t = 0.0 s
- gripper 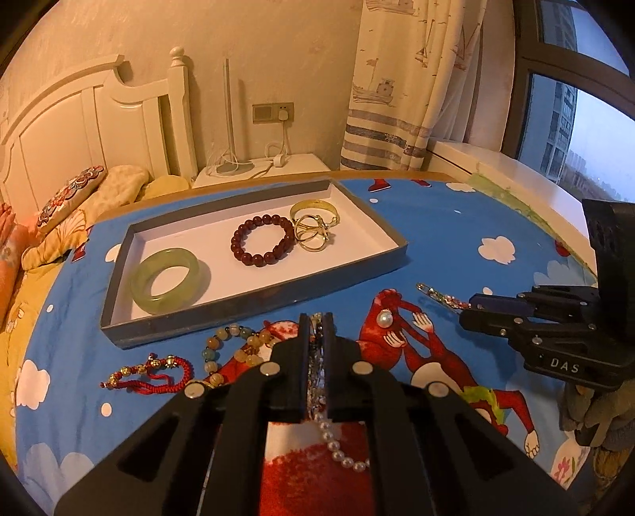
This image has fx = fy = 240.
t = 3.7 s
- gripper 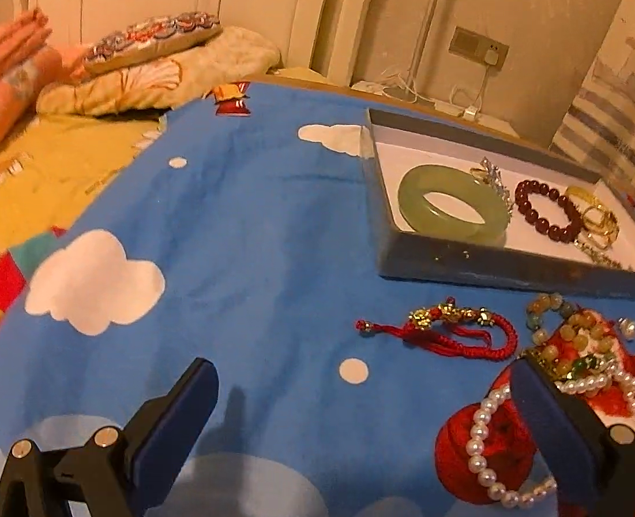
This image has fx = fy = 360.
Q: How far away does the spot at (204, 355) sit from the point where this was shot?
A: 141 mm
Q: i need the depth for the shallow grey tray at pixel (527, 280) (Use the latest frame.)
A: 187 mm
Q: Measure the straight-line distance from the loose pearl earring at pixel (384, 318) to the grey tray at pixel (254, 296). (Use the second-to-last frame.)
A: 103 mm
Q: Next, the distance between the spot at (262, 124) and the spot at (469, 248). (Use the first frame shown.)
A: 956 mm
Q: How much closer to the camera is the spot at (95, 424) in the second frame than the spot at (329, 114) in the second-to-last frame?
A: 848 mm
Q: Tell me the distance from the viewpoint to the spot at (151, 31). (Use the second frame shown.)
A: 648 mm
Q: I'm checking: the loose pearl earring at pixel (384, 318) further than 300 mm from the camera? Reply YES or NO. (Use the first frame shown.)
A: NO
